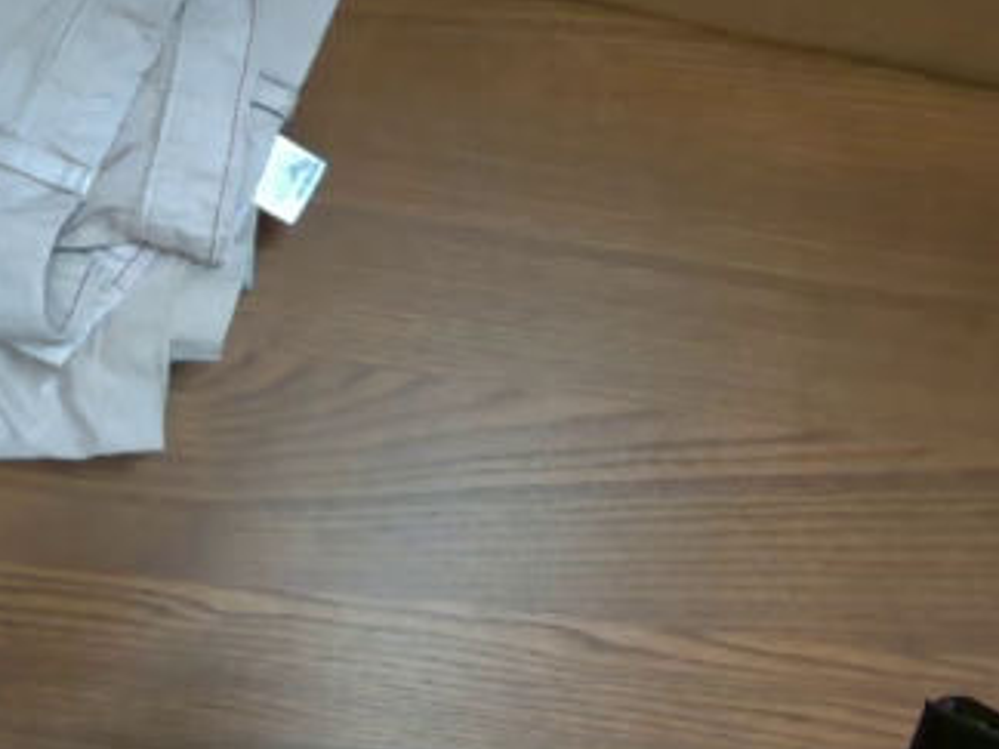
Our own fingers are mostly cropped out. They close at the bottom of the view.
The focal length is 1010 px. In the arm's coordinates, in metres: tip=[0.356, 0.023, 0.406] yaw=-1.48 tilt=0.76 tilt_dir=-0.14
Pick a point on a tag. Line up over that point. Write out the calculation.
Tag: at (291, 177)
Where the gripper would land: (242, 676)
Error right in the image: about 0.007 m
Error up in the image: about 0.237 m
Image right, in the arm's axes = (cos(yaw), sin(yaw)) = (cos(-1.48), sin(-1.48)) = (0.091, -0.996)
Image up, in the arm's axes = (-sin(yaw), cos(yaw)) = (0.996, 0.091)
Move = error right * image right + error up * image up = 0.007 * (0.091, -0.996) + 0.237 * (0.996, 0.091) = (0.237, 0.015) m
Target = tip + move = (0.356, 0.023) + (0.237, 0.015) = (0.593, 0.038) m
Distance to move = sqrt(0.237^2 + 0.015^2) = 0.237 m
Lined up already (within 0.02 m)? 0.237 >= 0.02, so no
